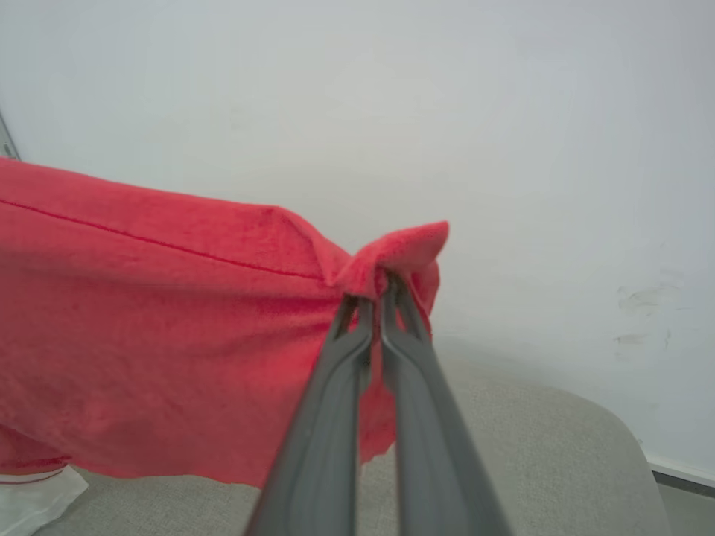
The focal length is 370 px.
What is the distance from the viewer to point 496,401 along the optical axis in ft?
1.665

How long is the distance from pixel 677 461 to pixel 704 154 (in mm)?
655

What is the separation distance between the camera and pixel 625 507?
0.399 metres

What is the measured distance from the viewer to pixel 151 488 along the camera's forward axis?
1.238ft

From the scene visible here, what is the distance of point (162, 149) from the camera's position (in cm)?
72.4

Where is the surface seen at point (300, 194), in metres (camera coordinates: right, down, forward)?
(-0.104, -0.136, 0.675)

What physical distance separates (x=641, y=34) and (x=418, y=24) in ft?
0.897

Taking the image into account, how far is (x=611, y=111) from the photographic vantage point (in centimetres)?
45.6

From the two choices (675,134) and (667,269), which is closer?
(675,134)

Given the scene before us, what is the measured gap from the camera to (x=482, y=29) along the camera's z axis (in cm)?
45.9

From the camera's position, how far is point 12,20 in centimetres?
67.7

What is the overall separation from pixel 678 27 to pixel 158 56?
75.9 cm

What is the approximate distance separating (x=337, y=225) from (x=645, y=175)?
1.588ft

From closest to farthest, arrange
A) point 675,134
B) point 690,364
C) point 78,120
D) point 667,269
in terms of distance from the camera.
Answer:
point 675,134
point 667,269
point 690,364
point 78,120

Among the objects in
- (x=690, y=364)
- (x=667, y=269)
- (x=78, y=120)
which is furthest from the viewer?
(x=78, y=120)

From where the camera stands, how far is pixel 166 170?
75.1 centimetres

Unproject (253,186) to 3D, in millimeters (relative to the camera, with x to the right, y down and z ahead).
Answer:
(-197, -156, 701)

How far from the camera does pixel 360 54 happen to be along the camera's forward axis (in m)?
0.521

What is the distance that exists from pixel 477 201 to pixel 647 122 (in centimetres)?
24.0

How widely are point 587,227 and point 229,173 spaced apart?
0.628 meters

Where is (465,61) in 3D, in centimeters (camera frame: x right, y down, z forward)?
(14.7, -28.1, 48.4)

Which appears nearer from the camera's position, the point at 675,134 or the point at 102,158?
the point at 675,134

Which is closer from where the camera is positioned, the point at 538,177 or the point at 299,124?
the point at 538,177
